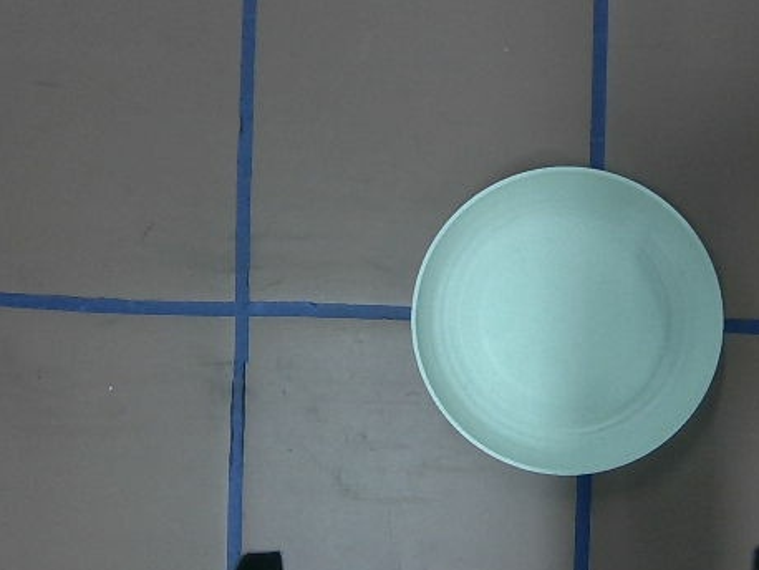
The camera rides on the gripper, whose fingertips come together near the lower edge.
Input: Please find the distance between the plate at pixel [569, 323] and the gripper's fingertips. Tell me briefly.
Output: Close to 0.366 m.
